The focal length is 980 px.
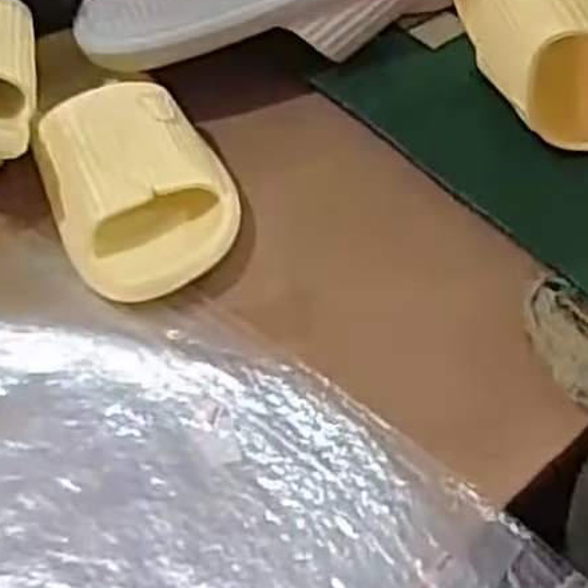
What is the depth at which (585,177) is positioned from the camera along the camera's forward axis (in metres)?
0.616

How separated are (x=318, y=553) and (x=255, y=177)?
25.1 cm

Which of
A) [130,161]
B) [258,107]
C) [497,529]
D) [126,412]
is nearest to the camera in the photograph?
[497,529]

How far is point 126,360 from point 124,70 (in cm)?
20.2

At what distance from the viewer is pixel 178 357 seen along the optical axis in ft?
1.752

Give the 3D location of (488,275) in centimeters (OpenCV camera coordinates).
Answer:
(10.8, -1.0, 54.1)

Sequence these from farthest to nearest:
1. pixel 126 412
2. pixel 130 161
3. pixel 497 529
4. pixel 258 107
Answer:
pixel 258 107 > pixel 130 161 > pixel 126 412 > pixel 497 529

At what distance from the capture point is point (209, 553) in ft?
1.538

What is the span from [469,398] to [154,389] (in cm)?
16.4

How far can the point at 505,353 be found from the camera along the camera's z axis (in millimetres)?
513

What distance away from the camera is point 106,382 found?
1.740ft

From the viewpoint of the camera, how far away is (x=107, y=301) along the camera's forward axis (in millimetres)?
565

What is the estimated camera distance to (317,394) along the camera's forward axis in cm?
51.2

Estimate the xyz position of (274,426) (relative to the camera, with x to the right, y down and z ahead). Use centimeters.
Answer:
(-0.9, 6.6, 50.5)

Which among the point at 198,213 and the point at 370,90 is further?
the point at 370,90

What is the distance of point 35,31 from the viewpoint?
606 millimetres

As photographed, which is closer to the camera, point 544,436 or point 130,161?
point 544,436

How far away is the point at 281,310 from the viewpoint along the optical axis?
0.551 meters

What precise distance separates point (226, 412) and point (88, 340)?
0.305 ft

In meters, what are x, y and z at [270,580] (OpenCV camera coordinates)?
(-0.010, 0.128, 0.458)

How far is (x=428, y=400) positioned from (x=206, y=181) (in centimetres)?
18.4

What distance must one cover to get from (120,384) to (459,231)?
0.206 meters

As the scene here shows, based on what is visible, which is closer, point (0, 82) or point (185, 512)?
point (185, 512)
